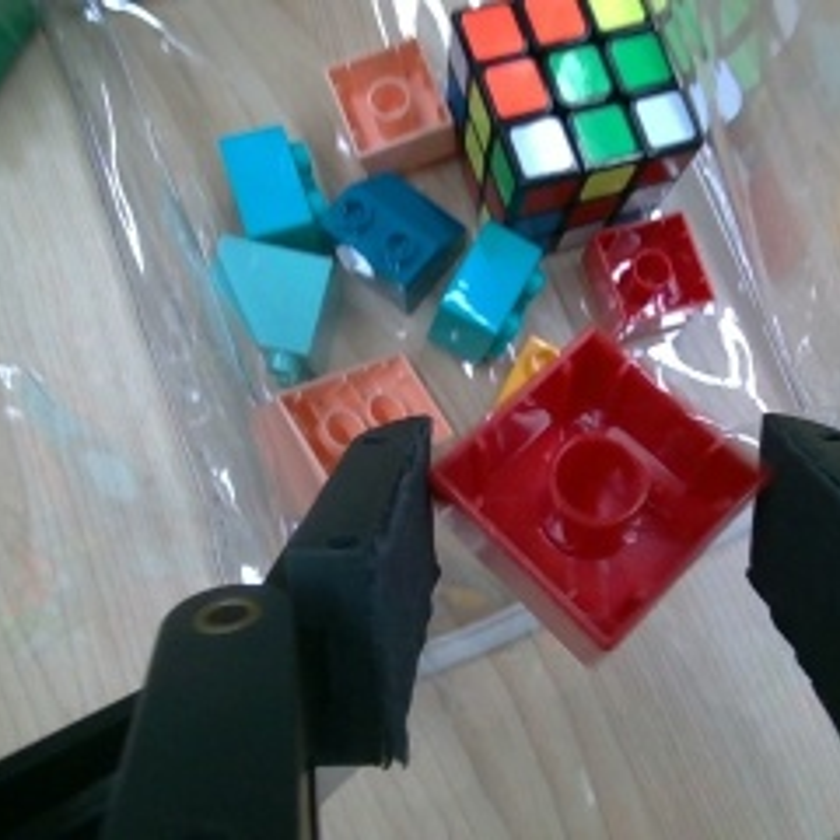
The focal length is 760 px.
How wide must the gripper open to fit around the smaller red brick?
Answer: The real width of the smaller red brick is roughly 37 mm.
How far from the camera would you say the colour-puzzle cube is?
Answer: From where the picture was taken, the colour-puzzle cube is about 206 mm away.
Distance from the smaller red brick located at x=645, y=271 to the colour-puzzle cube located at x=572, y=96?
Answer: The straight-line distance between the colour-puzzle cube and the smaller red brick is 63 mm.
